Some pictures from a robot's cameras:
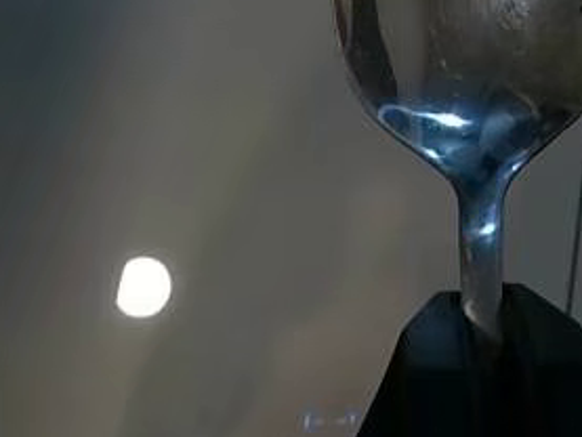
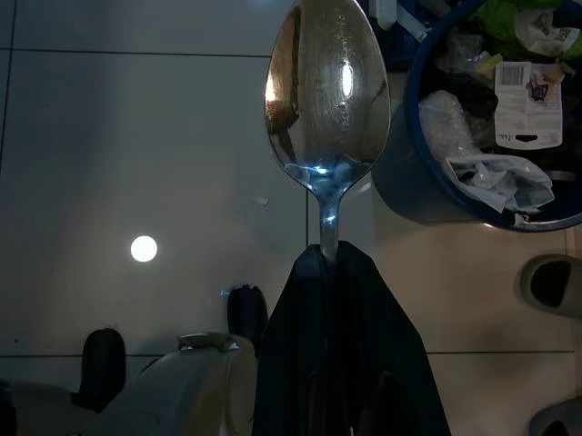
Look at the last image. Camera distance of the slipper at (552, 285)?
64 cm
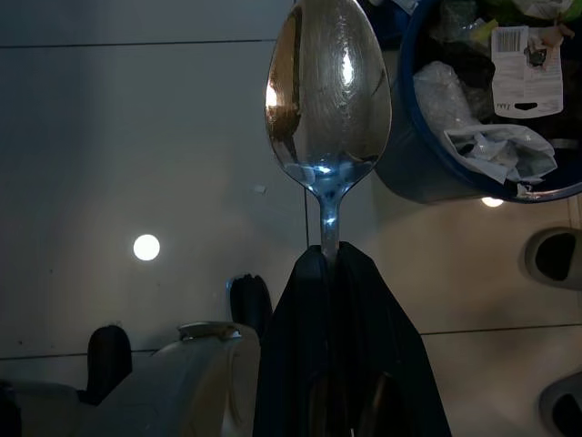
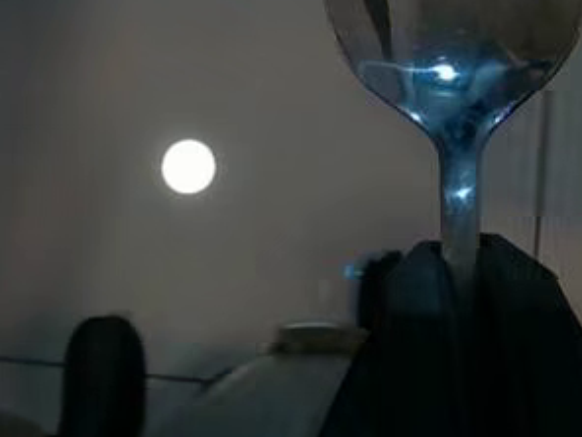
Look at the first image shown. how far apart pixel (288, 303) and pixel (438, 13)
54 cm
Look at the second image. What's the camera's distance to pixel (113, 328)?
62 cm
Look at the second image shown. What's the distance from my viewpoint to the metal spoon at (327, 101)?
12 cm
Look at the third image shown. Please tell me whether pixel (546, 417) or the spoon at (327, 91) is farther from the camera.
pixel (546, 417)
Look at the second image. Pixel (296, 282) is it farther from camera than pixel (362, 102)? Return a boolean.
false
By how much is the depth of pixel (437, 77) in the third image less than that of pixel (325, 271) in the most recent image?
25 cm
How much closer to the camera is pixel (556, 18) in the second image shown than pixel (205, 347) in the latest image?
24 cm
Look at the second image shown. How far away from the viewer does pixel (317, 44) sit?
12 cm
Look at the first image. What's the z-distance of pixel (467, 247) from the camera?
10 cm
